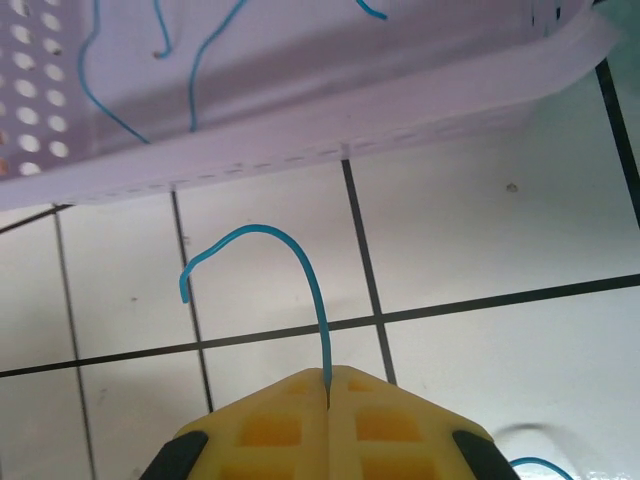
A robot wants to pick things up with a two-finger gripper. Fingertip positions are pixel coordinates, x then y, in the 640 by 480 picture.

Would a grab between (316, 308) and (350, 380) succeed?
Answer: Yes

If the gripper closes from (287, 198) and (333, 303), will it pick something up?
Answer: No

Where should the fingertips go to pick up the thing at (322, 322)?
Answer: [[306, 290], [355, 401]]

